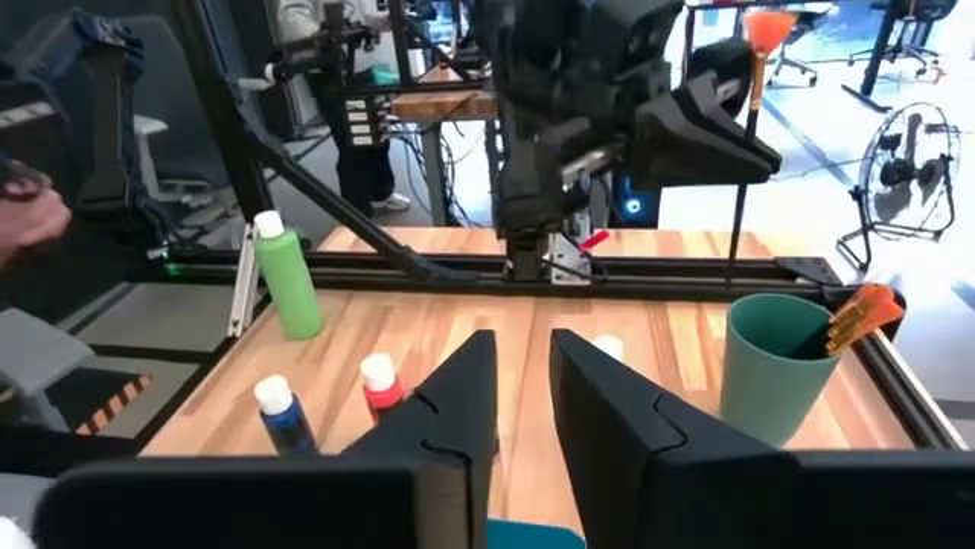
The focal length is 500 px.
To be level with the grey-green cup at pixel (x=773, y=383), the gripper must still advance 236 millimetres.
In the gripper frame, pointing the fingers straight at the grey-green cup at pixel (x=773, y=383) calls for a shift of 217 millimetres to the right and 164 millimetres down.
